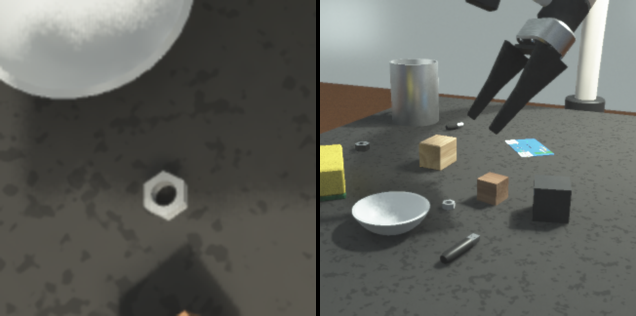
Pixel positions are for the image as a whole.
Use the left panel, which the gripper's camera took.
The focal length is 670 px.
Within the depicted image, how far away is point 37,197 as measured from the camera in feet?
0.771

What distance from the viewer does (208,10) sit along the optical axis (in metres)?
0.241

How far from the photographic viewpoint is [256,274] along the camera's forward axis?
8.35 inches

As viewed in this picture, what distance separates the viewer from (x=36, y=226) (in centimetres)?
23.2
